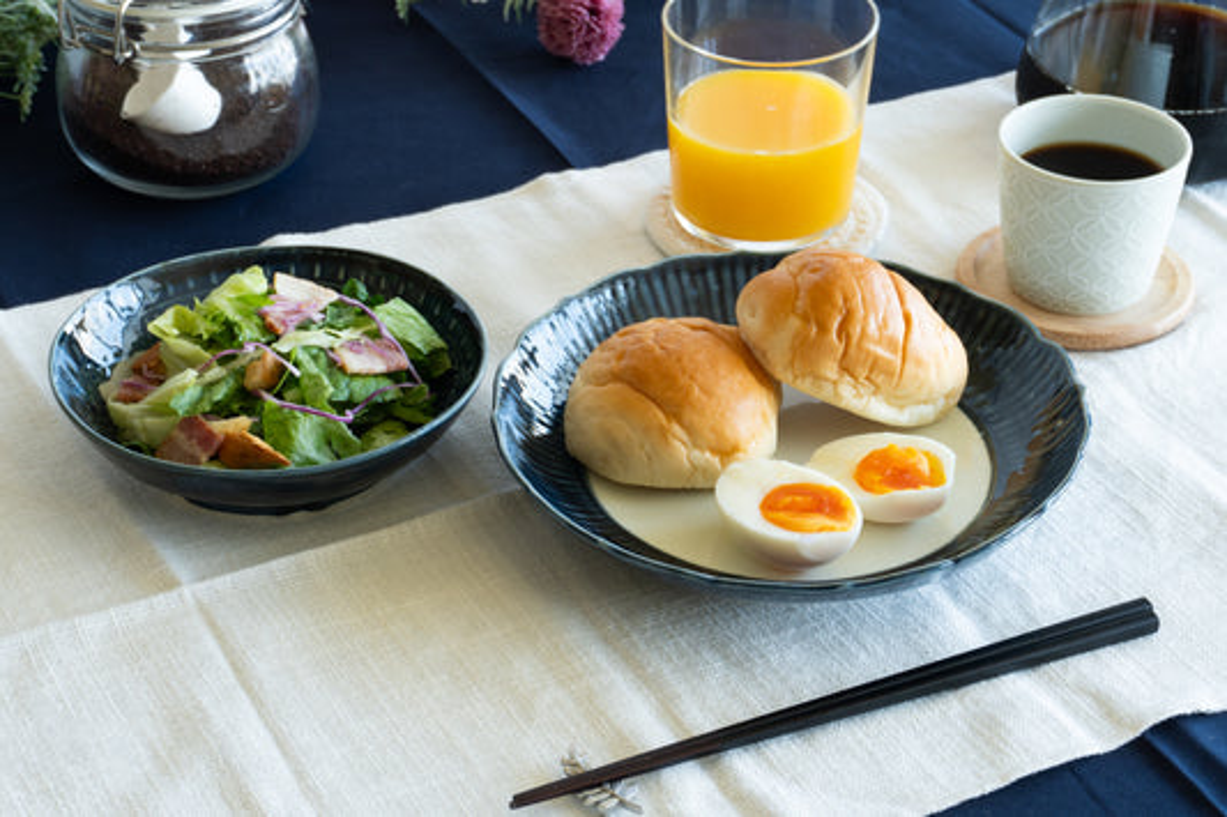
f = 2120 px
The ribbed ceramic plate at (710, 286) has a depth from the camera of 87.7 centimeters.
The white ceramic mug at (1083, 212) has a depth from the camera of 86.1 centimeters.
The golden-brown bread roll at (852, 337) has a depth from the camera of 78.2 centimeters.
